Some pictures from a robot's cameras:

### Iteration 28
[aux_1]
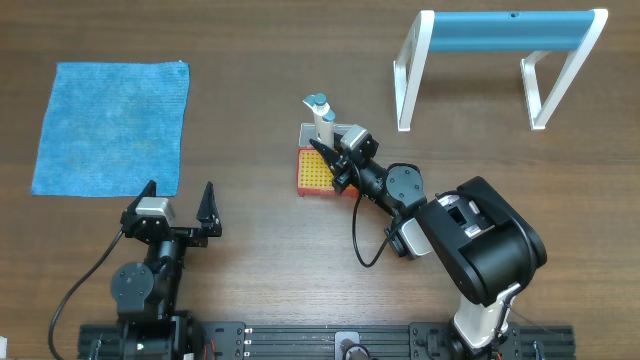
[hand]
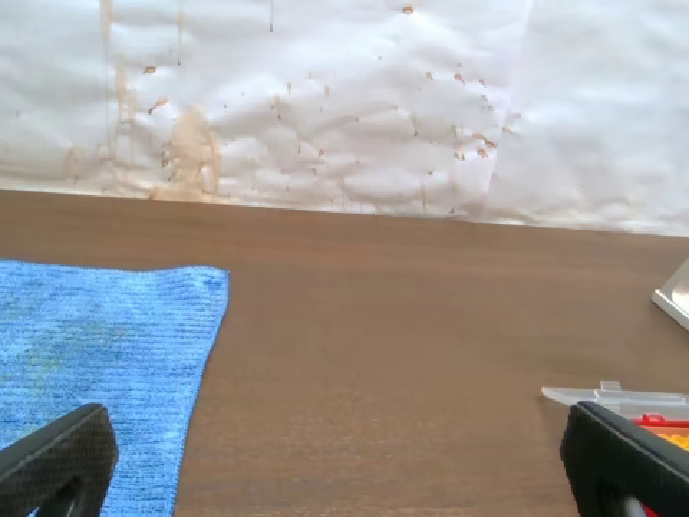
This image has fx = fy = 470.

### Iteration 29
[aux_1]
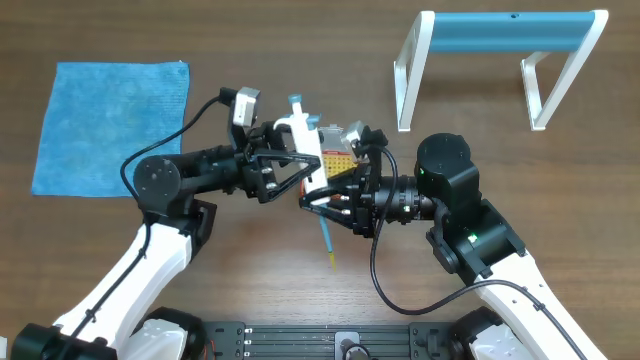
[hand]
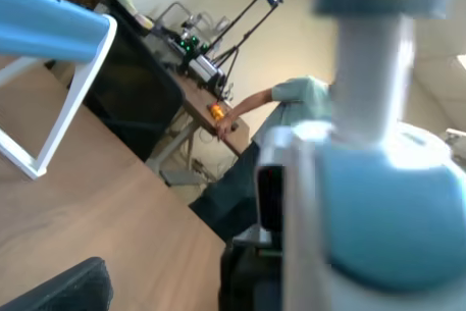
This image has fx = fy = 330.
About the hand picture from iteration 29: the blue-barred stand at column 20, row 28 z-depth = 33.7 centimeters
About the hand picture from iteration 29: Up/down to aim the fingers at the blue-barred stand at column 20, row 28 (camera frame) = Up
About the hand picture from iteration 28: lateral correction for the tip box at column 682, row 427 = Right
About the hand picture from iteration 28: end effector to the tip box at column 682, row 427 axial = 19.1 centimeters
